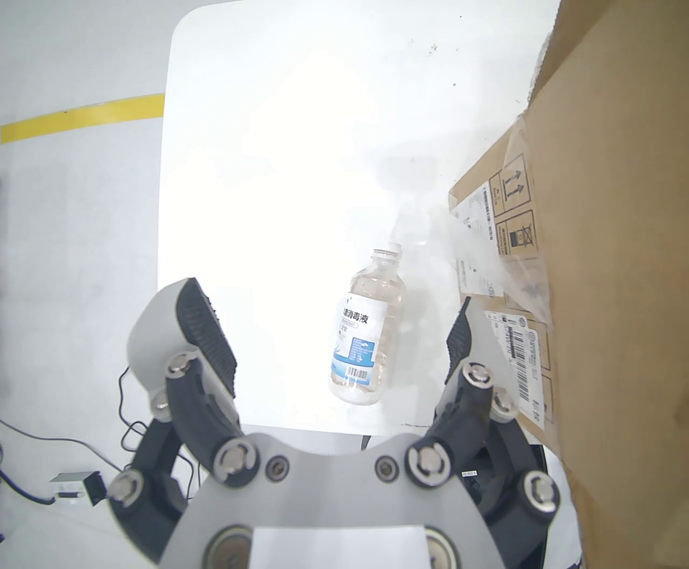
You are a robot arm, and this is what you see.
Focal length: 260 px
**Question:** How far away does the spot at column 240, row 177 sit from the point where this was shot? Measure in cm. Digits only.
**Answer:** 34.7

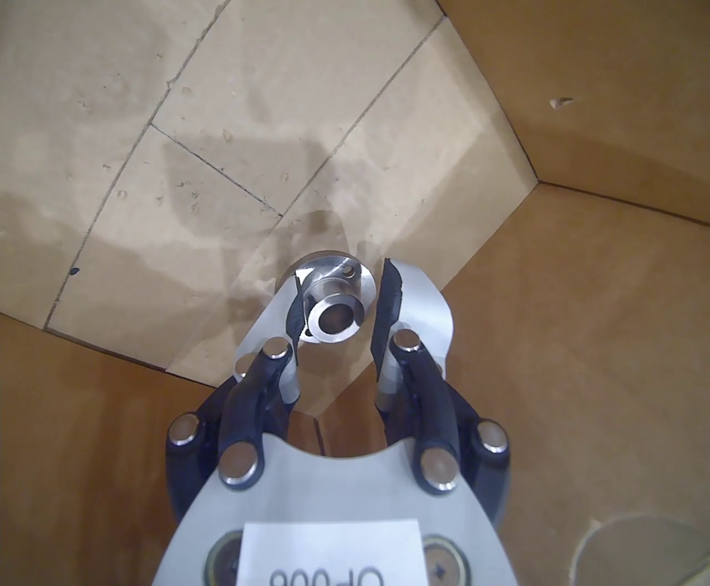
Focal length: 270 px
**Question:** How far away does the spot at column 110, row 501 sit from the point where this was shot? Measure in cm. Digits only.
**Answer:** 9.2

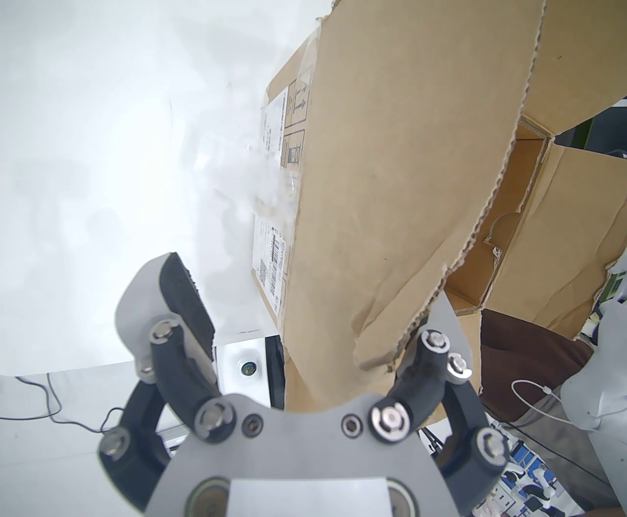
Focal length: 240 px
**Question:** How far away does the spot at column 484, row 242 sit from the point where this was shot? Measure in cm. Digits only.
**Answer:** 31.9

